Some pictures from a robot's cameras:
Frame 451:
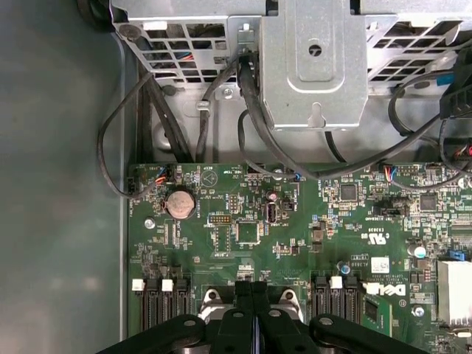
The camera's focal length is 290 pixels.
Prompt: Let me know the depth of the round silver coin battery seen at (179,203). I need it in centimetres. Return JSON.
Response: {"value_cm": 21.0}

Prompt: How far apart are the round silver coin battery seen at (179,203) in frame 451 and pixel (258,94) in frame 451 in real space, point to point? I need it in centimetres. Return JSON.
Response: {"value_cm": 10.1}

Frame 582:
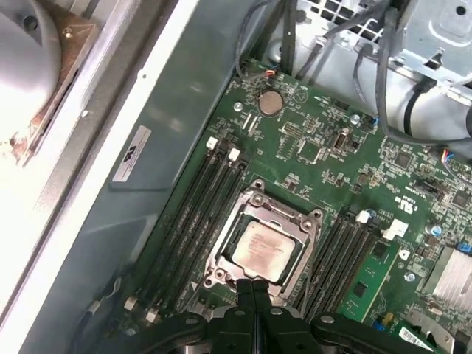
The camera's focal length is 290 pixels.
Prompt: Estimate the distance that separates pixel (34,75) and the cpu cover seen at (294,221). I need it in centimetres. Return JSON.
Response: {"value_cm": 25.9}

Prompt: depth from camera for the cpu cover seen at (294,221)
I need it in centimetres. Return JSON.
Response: {"value_cm": 24.6}

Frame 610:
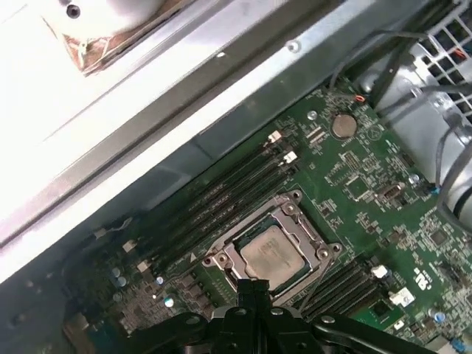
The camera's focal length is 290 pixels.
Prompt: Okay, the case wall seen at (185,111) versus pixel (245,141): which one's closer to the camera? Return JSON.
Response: {"value": "case wall seen at (185,111)"}

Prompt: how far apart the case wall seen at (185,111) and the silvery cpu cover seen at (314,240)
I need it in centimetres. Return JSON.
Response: {"value_cm": 17.7}

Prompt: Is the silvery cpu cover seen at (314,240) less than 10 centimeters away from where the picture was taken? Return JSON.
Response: {"value": false}

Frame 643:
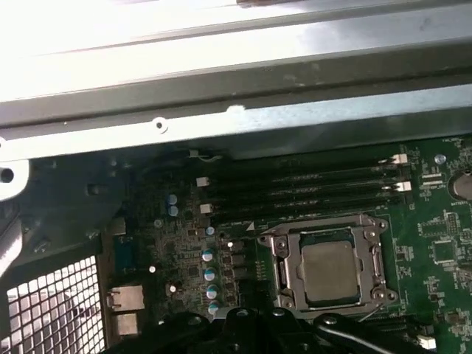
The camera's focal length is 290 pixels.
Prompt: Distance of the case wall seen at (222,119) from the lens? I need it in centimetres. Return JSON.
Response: {"value_cm": 8.6}

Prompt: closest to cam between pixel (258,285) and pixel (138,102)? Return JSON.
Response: {"value": "pixel (138,102)"}

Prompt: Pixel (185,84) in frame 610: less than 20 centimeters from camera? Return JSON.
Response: {"value": true}

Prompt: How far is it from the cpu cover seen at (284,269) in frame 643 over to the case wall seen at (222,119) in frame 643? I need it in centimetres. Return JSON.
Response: {"value_cm": 16.9}

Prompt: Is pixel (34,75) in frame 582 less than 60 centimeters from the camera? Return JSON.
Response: {"value": true}

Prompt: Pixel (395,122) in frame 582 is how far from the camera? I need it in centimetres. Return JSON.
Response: {"value_cm": 26.2}

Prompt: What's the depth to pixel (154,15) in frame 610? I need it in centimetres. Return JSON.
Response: {"value_cm": 27.4}

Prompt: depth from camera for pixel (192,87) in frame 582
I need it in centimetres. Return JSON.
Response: {"value_cm": 17.9}

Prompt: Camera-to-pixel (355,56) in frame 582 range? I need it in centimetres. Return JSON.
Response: {"value_cm": 26.6}

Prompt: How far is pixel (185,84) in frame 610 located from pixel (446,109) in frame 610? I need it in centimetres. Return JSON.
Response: {"value_cm": 25.8}

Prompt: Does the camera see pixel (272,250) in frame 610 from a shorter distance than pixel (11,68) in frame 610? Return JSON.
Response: {"value": true}

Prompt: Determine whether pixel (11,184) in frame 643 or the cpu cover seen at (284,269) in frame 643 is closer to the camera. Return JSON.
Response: {"value": "pixel (11,184) in frame 643"}

